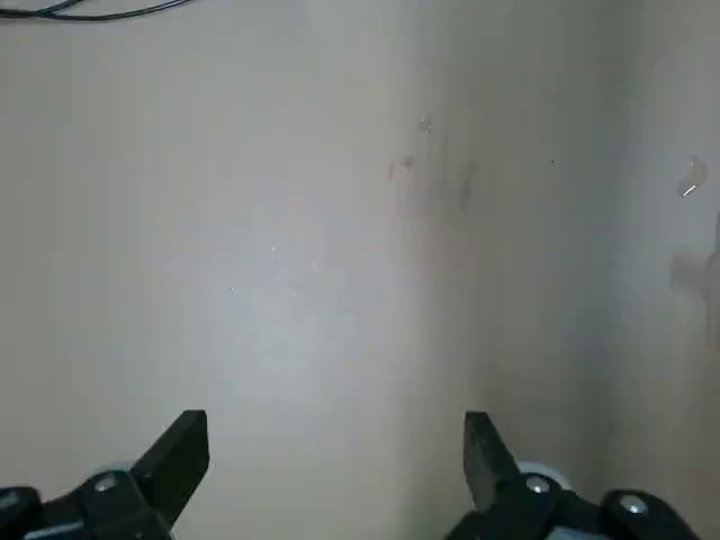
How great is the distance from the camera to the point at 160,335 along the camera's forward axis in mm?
623

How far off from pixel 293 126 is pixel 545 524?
0.561 metres

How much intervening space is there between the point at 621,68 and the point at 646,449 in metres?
0.542

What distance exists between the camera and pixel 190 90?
56.6 centimetres

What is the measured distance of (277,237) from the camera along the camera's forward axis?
0.598m

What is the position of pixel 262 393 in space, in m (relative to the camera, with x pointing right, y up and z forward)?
(-0.145, -0.171, 0.636)

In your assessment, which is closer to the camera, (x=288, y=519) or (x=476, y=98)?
(x=476, y=98)

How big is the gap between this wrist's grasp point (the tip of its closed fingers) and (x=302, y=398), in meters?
0.504

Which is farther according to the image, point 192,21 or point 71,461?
point 71,461

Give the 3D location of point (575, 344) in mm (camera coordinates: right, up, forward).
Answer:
(304, -98, 619)

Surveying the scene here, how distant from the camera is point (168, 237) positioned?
59.9 centimetres

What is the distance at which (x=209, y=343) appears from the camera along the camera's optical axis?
62.4 cm

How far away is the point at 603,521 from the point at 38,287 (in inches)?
28.67

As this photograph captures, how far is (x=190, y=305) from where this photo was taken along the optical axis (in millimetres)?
615

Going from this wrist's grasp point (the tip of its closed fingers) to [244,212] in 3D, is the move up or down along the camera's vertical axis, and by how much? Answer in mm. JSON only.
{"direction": "up", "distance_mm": 138}

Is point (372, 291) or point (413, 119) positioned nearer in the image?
point (413, 119)

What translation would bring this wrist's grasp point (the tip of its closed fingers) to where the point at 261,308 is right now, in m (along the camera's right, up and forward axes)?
(-0.133, 0.005, 0.459)

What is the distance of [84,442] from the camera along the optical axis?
2.138 ft

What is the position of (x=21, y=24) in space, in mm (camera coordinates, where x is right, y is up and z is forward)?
(-432, 321, 553)

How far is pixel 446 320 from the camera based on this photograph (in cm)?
61.5

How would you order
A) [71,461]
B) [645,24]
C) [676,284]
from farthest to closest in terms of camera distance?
[71,461]
[676,284]
[645,24]

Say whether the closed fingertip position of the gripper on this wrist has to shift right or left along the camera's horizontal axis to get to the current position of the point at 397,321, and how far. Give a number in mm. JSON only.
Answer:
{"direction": "right", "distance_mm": 58}

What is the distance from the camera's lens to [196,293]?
2.007 feet

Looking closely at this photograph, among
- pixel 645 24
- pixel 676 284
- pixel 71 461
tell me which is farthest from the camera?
pixel 71 461

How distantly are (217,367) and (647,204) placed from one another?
63.9cm

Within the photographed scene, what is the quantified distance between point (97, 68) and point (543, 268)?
651 mm

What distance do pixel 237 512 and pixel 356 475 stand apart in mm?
194
